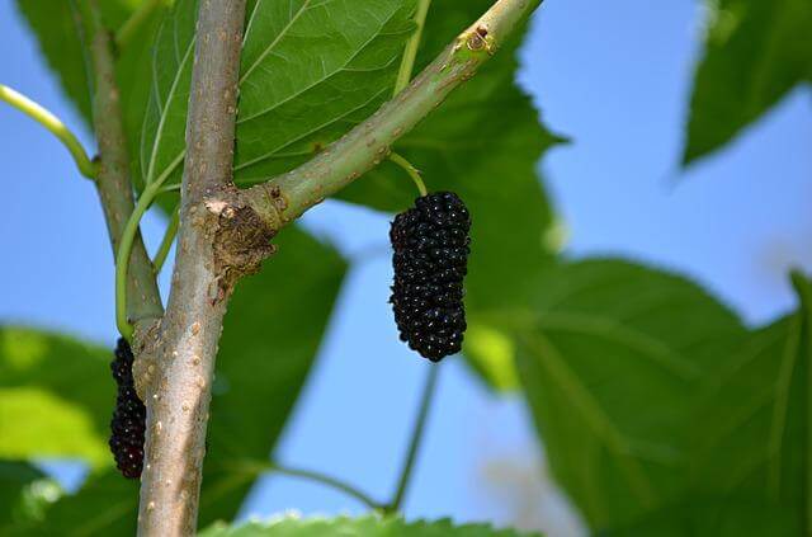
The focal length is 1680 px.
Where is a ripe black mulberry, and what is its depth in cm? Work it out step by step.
Pixel: (430, 273)
Edge pixels: (429, 358), (433, 193)
Size in the image = √((433 - 429)² + (358 - 193)²) = 165 px
True size ≈ 2.5 cm
Depth = focal length · true size / size in the image = 1680 · 2.5 / 165 = 25.5 cm
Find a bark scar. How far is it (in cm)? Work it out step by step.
Pixel: (237, 241)
Edge pixels: (226, 296), (237, 191)
Size in the image = √((237 - 226)² + (296 - 191)²) = 106 px
True size ≈ 1.5 cm
Depth = focal length · true size / size in the image = 1680 · 1.5 / 106 = 23.8 cm
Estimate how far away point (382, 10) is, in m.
0.26
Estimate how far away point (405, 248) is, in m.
0.26
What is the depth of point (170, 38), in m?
0.27
